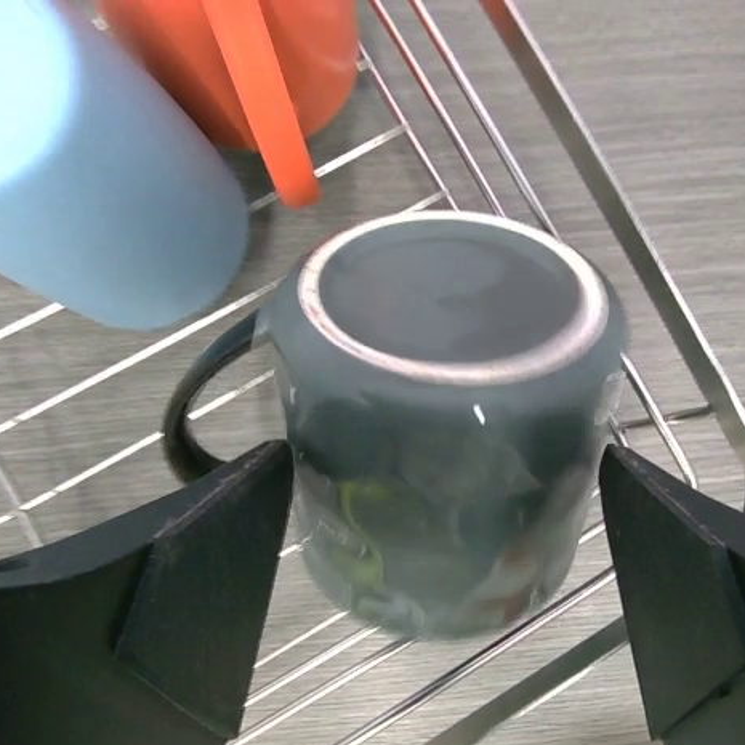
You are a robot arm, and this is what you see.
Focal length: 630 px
If one sentence says the dish rack at x=540, y=684 is not left of centre and another says the dish rack at x=540, y=684 is not right of centre, which sentence is wrong, the first or the second? Return JSON.
Answer: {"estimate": "the second"}
Does moving the light blue cup at x=42, y=196 a short way to the right in the image take it farther from the orange mug at x=263, y=71? Return JSON.
Answer: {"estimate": "no"}
If I crop the image to keep only what lies right of the gripper, will the light blue cup at x=42, y=196 still be in the crop? Return JSON.
Answer: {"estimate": "no"}
